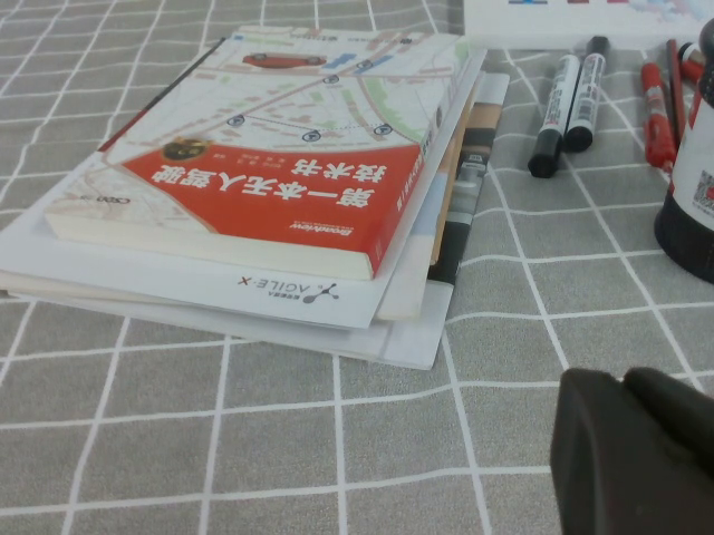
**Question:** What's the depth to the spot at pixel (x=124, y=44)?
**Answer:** 58.9 centimeters.

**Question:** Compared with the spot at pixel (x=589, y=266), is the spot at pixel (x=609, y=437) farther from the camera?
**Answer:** No.

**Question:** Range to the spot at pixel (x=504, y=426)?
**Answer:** 26.5 centimeters.

